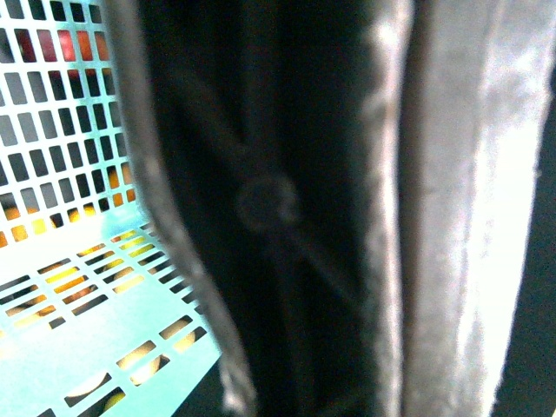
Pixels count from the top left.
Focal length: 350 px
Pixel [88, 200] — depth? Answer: Roughly 11.0 in.
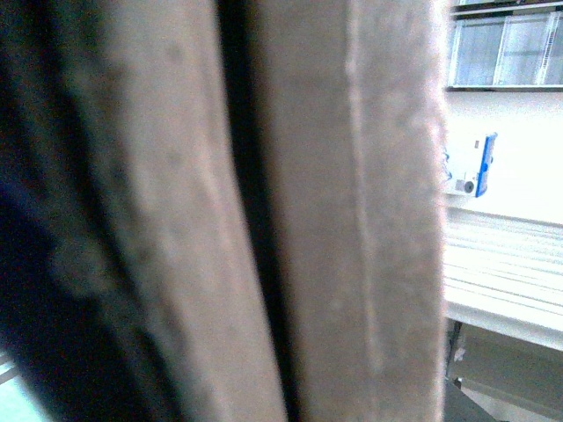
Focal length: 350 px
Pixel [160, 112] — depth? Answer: Roughly 2.4 in.
